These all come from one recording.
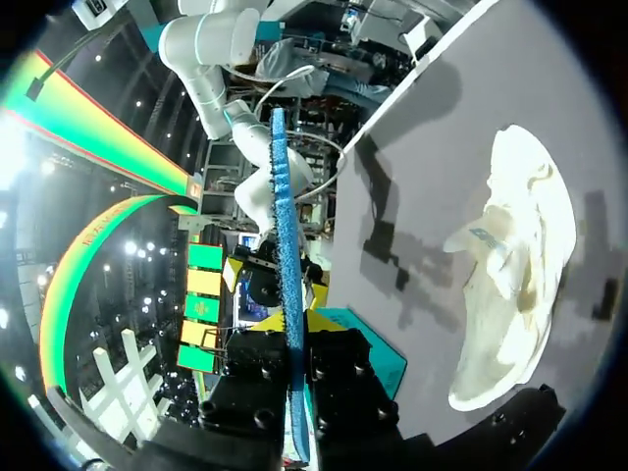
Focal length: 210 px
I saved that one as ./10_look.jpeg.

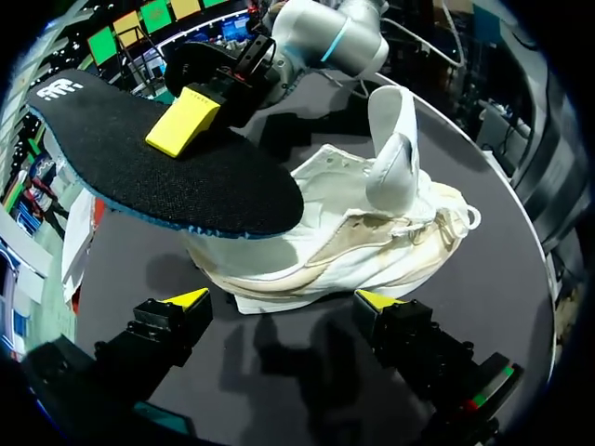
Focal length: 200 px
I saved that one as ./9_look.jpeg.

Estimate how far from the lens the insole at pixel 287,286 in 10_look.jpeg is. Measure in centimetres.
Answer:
Approximately 8.1 cm.
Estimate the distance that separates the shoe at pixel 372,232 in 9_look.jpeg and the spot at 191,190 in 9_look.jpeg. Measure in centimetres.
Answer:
My estimate is 10.0 cm.
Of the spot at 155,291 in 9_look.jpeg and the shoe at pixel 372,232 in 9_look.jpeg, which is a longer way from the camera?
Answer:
the spot at 155,291 in 9_look.jpeg
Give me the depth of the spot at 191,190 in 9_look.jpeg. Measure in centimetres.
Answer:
I'd say 7.7 cm.
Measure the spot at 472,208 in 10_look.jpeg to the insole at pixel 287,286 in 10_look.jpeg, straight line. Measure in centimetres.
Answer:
I get 30.2 cm.
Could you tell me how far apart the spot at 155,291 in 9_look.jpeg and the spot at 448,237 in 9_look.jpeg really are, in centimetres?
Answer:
The distance is about 35.7 cm.
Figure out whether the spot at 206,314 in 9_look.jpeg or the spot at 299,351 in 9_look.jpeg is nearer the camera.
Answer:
Should be the spot at 206,314 in 9_look.jpeg.
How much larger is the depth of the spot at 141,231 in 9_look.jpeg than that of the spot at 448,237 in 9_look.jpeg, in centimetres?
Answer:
Something like 14.7 cm.
